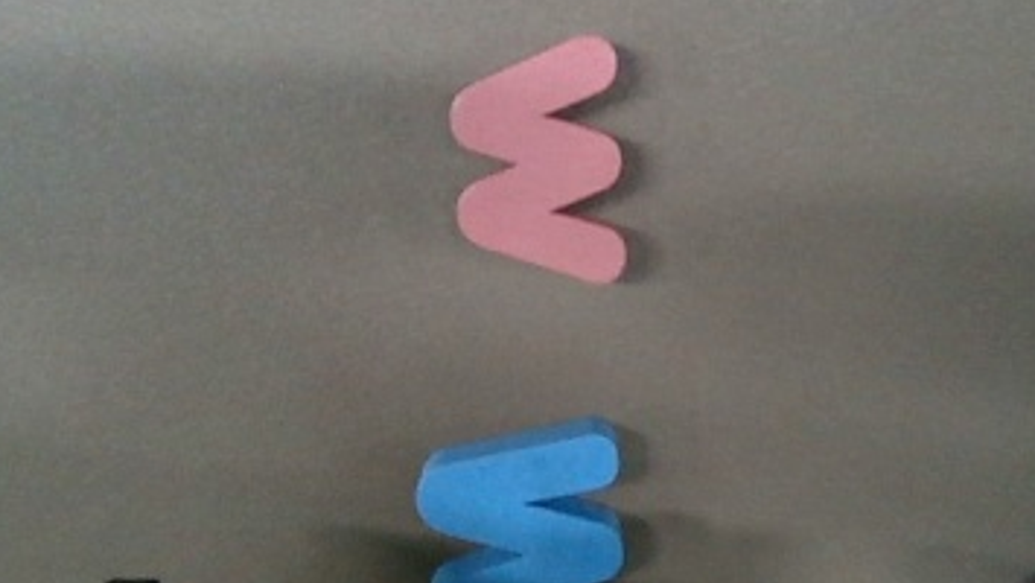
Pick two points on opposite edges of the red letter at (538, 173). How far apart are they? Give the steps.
True size ≈ 3.1 cm
Edge pixels: (533, 56), (543, 268)
Apparent size = √((543 - 533)² + (268 - 56)²) = 212 px
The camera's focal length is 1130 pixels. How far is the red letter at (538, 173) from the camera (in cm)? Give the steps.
Depth = focal length · true size / apparent size = 1130 · 3.1 / 212 = 16.5 cm
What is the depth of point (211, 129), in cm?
17.2
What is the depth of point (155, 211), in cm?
17.5
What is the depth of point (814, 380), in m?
0.174
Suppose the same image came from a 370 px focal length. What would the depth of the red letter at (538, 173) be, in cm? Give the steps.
Depth = focal length · true size / apparent size = 370 · 3.1 / 212 = 5.4 cm
